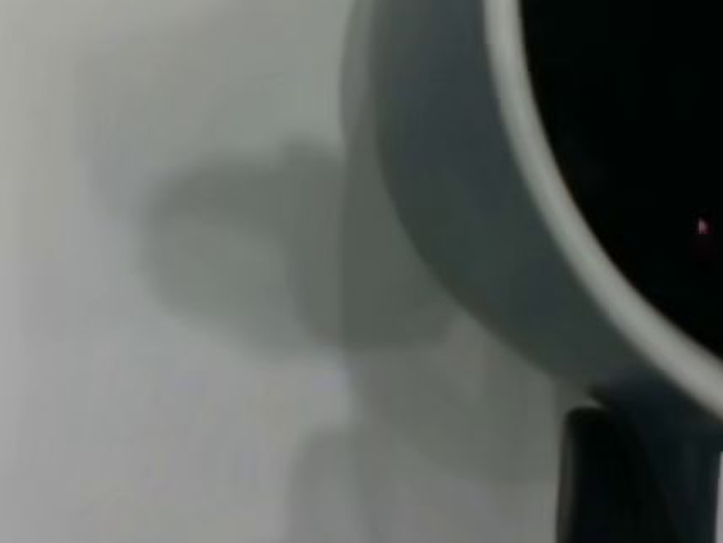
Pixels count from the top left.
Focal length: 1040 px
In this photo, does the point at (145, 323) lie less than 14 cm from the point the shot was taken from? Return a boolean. false
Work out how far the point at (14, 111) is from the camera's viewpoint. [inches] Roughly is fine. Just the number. 7
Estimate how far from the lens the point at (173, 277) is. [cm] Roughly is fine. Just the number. 18
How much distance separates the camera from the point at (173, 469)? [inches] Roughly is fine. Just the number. 7
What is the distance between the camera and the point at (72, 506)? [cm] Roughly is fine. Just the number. 18
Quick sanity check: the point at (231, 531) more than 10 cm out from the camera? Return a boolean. true
